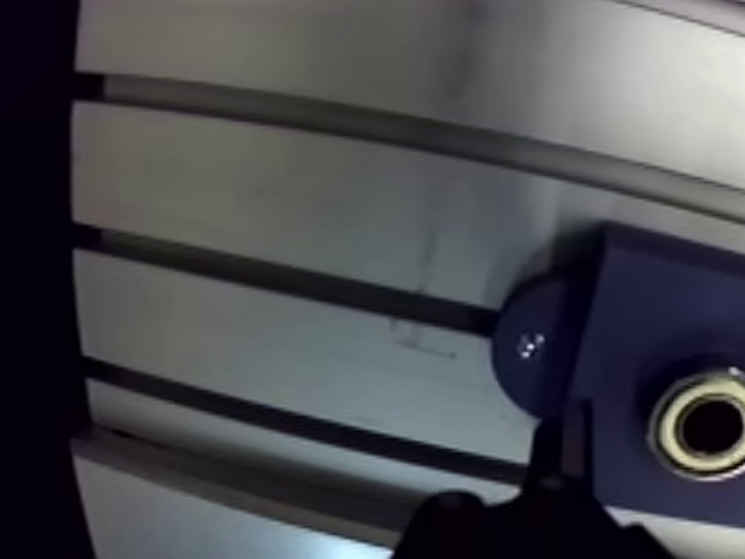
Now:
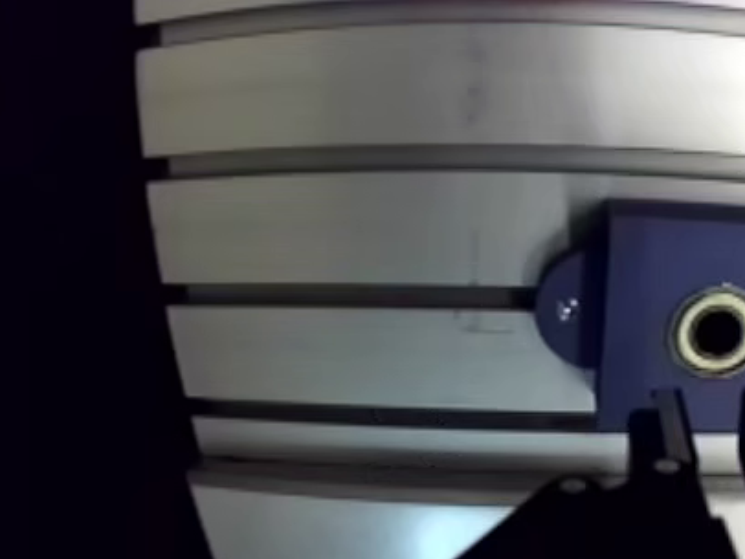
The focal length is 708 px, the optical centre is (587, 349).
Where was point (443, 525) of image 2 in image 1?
[343, 556]
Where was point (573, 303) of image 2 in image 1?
[539, 339]
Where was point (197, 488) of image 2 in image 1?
[79, 460]
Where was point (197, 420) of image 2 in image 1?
[91, 384]
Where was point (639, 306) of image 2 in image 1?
[616, 361]
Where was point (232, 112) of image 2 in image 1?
[180, 34]
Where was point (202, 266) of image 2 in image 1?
[117, 209]
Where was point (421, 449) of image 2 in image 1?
[332, 469]
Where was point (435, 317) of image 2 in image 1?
[371, 323]
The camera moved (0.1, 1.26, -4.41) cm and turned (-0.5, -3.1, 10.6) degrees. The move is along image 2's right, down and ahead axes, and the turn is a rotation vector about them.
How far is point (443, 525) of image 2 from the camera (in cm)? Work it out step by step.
Match in image 1: (343, 556)
Lens distortion: too large to triangulate
Estimated depth ~ 27.3 cm
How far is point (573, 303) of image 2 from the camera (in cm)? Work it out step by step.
Match in image 1: (539, 339)
Lens distortion: small
Corrected for the turn = (539, 339) rotated by (0.5, 3.1, -10.6) degrees = (576, 338)
Parallax in y = 338 - 303 = 35 px
Pixels from centre = 338 - 349 = -11 px
Depth = (focal length * move down - pixels from centre * move ahead) / parallax = (708 * 1.26 - (-11) * (-4.41)) / 35 = (892.08 - 48.51) / 35 = 843.57 / 35 = 24.1 cm
